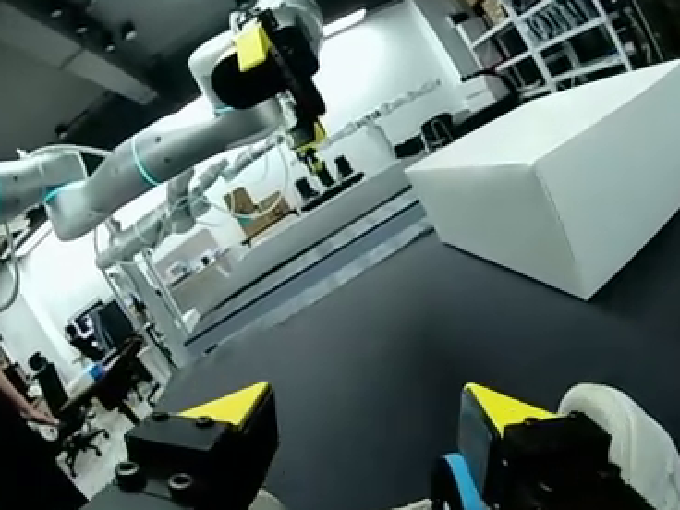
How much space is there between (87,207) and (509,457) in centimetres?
72.8

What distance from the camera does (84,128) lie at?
4221mm

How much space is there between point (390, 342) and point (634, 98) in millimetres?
383

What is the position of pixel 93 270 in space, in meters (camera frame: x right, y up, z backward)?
(-3.389, -0.231, -4.553)

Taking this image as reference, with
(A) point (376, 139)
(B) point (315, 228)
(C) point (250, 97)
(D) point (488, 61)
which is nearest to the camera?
(C) point (250, 97)

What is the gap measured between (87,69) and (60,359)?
13.693 feet

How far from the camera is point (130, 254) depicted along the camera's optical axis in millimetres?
1673

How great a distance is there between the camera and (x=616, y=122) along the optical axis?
0.265 meters

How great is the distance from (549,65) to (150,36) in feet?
14.574

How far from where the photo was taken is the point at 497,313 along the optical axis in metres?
0.379

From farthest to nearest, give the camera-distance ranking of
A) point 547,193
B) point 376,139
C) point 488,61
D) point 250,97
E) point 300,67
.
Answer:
point 488,61 > point 376,139 > point 250,97 > point 300,67 > point 547,193

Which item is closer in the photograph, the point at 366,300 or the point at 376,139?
the point at 366,300

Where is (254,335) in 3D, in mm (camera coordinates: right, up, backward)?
(-186, -173, -813)

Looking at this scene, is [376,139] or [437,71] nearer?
[376,139]

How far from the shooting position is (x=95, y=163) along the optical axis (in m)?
4.251

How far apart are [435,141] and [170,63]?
344.0cm

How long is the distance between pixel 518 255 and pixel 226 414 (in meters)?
0.378

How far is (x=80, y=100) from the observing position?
3714mm

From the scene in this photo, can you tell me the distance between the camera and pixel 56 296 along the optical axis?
4.555 metres

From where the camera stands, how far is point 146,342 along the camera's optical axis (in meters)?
1.967

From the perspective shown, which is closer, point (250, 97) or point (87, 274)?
point (250, 97)

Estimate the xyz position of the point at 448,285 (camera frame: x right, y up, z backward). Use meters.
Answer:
(0.144, -0.041, -0.504)

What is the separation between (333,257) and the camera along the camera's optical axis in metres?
1.085
